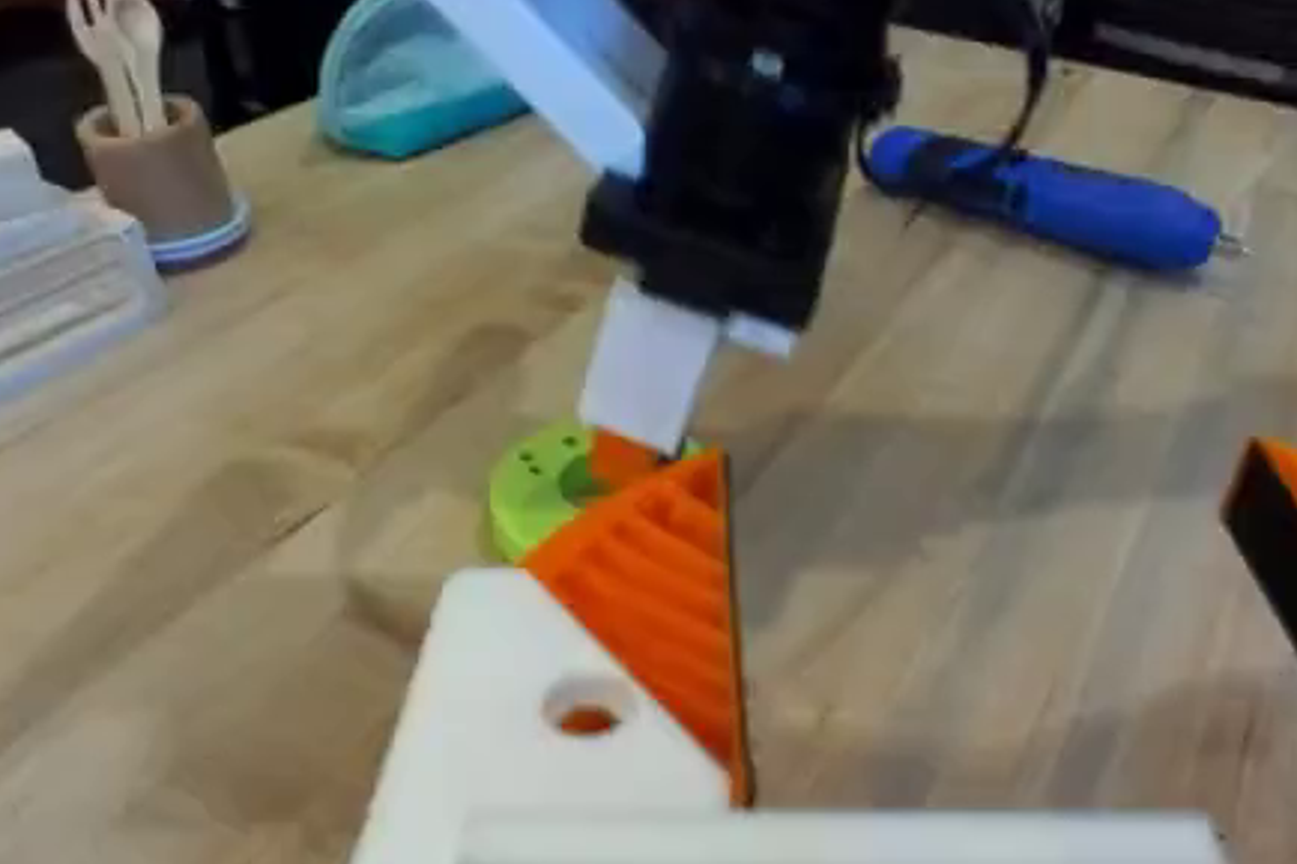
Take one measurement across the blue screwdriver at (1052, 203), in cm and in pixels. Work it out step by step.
Real span ≈ 4.1 cm
Edge pixels: (1045, 237), (1061, 164)
Span in the image = √((1061 - 1045)² + (237 - 164)²) = 75 px
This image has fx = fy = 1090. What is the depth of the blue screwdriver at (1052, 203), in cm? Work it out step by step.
Distance = focal length · real span / span in the image = 1090 · 4.1 / 75 = 59.6 cm
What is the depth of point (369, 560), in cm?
40.2
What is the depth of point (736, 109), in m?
0.274
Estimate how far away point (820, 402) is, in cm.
49.6
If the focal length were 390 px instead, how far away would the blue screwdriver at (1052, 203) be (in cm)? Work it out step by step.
Distance = focal length · real span / span in the image = 390 · 4.1 / 75 = 21.3 cm
